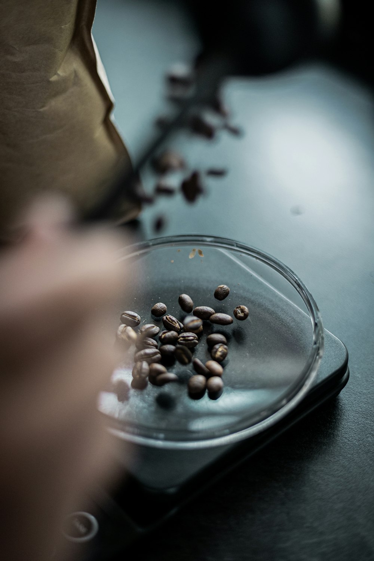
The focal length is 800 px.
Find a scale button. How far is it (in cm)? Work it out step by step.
Position in the image: (80, 527)
Edge pixels: (62, 529), (98, 524)
Size in pixels = √((98 - 62)² + (529 - 524)²) = 36 px
Actual size ≈ 1.5 cm
Depth = focal length × actual size / size in pixels = 800 × 1.5 / 36 = 33.3 cm
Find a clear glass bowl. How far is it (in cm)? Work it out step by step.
Position in the image: (252, 342)
Edge pixels: (193, 447), (244, 245)
Size in pixels = √((244 - 193)² + (447 - 245)²) = 208 px
Actual size ≈ 9.7 cm
Depth = focal length × actual size / size in pixels = 800 × 9.7 / 208 = 37.3 cm
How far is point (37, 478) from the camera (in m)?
0.35
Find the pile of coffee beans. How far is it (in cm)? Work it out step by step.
Position in the image: (177, 347)
Edge pixels: (116, 390), (248, 316)
Size in pixels = √((248 - 116)² + (390 - 316)²) = 151 px
Actual size ≈ 7.0 cm
Depth = focal length × actual size / size in pixels = 800 × 7.0 / 151 = 37.1 cm
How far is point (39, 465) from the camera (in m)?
0.35
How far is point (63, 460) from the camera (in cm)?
34.9
